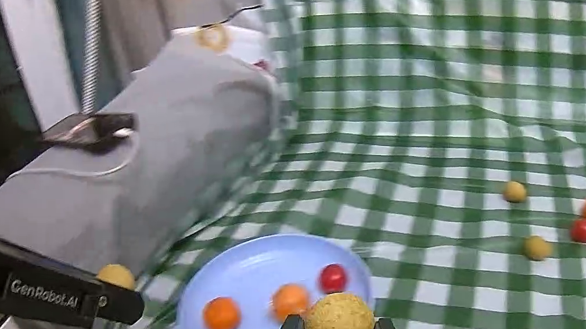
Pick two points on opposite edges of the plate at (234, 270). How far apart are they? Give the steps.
True size ≈ 20.0 cm
Opposite edges: (177, 319), (359, 257)
Apparent size = √((359 − 177)² + (319 − 257)²) = 192 px
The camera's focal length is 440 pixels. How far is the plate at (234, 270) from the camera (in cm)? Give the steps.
Distance = focal length × true size / apparent size = 440 × 20.0 / 192 = 45.8 cm
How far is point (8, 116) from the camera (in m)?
1.278
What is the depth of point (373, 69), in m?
0.727
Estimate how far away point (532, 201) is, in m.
0.535
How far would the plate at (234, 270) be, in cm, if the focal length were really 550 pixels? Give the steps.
Distance = focal length × true size / apparent size = 550 × 20.0 / 192 = 57.3 cm
